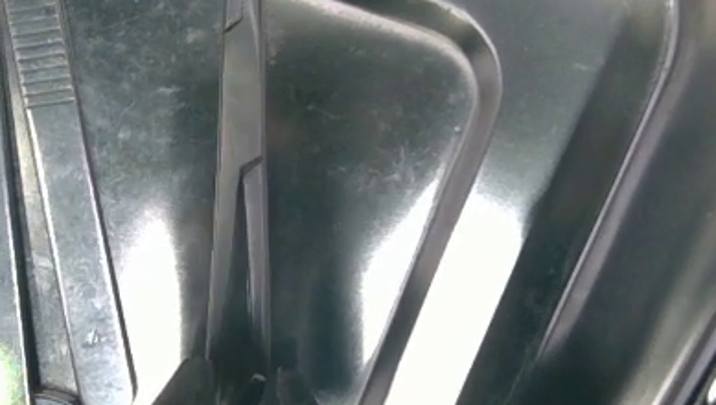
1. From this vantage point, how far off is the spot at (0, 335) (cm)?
Relative to the camera, the spot at (0, 335) sits at a depth of 14.6 cm.
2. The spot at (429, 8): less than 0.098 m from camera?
No.
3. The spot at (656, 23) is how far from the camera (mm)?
The spot at (656, 23) lies at roughly 146 mm from the camera.
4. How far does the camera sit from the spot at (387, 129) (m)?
Measured from the camera, the spot at (387, 129) is 0.146 m away.
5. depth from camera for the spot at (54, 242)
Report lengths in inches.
From the viewpoint of this photo, the spot at (54, 242) is 5.7 in away.
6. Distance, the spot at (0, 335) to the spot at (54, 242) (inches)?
A straight line from the spot at (0, 335) to the spot at (54, 242) would be 0.9 in long.
